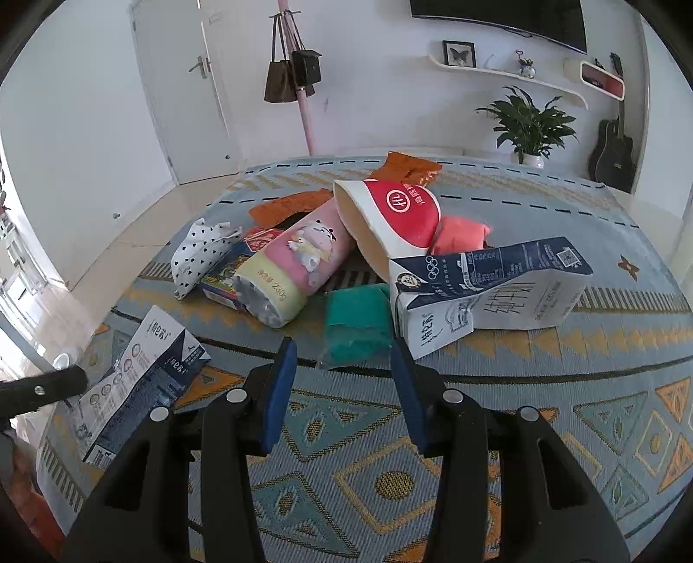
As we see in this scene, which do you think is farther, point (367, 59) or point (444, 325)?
point (367, 59)

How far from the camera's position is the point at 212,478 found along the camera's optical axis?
0.145 feet

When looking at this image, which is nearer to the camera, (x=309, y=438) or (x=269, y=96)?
(x=309, y=438)

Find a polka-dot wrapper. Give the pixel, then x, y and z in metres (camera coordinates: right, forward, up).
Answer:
(199, 251), at (-0.122, 0.198, 0.025)

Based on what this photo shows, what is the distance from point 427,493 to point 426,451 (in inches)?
2.66

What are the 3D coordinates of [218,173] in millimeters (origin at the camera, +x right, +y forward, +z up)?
(-1011, 1818, 853)

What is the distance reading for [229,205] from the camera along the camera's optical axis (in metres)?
0.362

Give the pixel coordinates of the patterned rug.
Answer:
(582, 476)

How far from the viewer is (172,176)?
6.235ft

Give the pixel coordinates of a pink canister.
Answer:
(295, 264)

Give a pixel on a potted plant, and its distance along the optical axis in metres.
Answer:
[531,126], 0.878 metres

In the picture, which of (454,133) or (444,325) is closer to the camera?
(444,325)

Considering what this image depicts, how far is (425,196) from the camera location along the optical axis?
0.211 metres

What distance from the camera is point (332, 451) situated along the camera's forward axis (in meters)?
0.120

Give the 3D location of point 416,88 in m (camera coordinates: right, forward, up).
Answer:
(0.393, 1.164, 1.076)

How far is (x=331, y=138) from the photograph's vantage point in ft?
4.909

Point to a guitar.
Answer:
(613, 152)

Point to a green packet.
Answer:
(357, 323)

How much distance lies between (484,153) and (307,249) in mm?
1613

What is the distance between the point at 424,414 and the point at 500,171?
0.410m

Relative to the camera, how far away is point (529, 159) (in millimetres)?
1023

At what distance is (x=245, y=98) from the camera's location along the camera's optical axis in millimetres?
1358

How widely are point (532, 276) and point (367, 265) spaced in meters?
0.132
